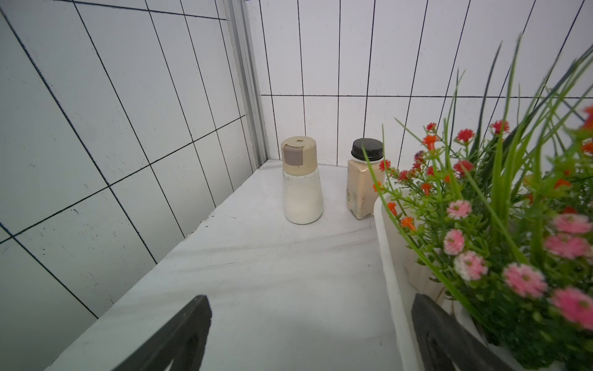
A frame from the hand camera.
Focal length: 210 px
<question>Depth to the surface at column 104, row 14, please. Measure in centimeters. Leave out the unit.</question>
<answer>23.1</answer>
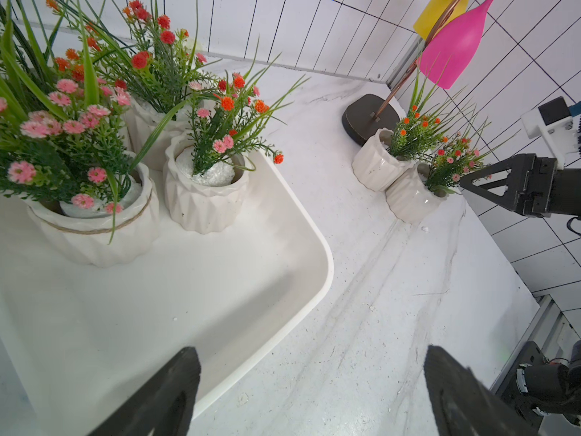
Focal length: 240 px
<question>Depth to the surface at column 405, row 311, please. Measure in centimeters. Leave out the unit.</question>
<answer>37.8</answer>
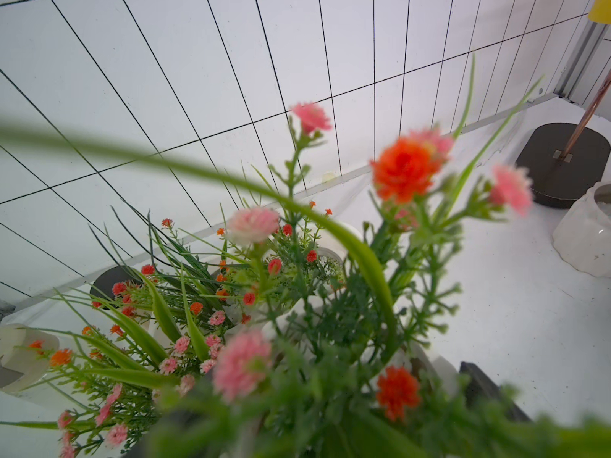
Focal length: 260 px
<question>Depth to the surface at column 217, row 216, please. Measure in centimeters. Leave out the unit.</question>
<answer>48.6</answer>
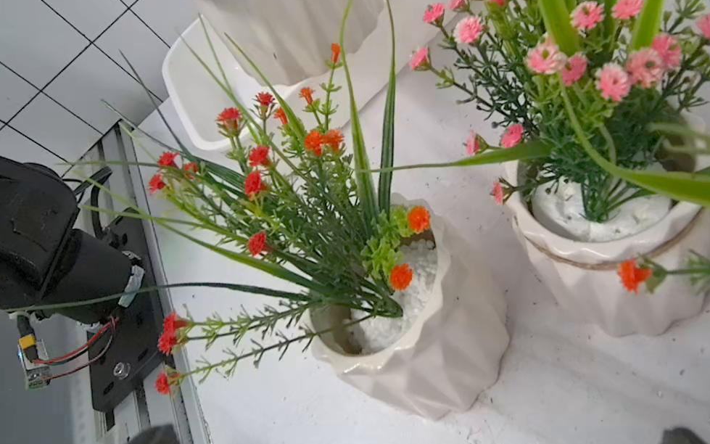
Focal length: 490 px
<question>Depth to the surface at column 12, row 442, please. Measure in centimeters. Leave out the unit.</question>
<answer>46.7</answer>
